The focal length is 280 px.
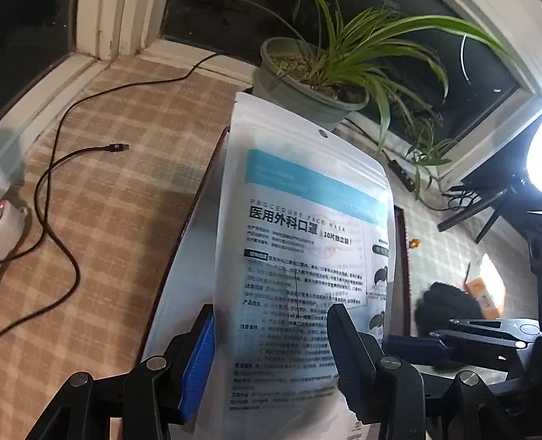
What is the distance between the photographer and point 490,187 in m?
0.42

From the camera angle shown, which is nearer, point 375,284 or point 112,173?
point 375,284

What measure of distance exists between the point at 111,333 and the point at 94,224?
0.11 m

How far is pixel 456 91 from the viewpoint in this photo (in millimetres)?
388

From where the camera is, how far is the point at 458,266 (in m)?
0.43

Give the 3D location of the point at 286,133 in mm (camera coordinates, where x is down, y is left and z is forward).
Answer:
(-49, -8, 150)

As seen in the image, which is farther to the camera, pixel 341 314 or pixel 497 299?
pixel 497 299

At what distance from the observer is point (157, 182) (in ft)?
0.92

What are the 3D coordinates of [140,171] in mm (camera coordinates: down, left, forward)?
(-56, 146, 279)

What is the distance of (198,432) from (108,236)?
20.3 centimetres

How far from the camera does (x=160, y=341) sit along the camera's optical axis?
12.7 cm

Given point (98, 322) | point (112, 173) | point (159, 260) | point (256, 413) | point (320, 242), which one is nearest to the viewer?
point (256, 413)

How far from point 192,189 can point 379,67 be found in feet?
1.21

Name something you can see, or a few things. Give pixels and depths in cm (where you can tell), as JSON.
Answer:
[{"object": "orange packet", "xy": [486, 291], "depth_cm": 37.5}, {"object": "black cable", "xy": [47, 194]}, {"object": "potted spider plant", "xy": [312, 82]}]

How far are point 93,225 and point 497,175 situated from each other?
67.1 cm

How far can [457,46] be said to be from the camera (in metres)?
0.31

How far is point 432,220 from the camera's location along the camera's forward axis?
1.504 feet

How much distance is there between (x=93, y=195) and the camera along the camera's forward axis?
243 mm
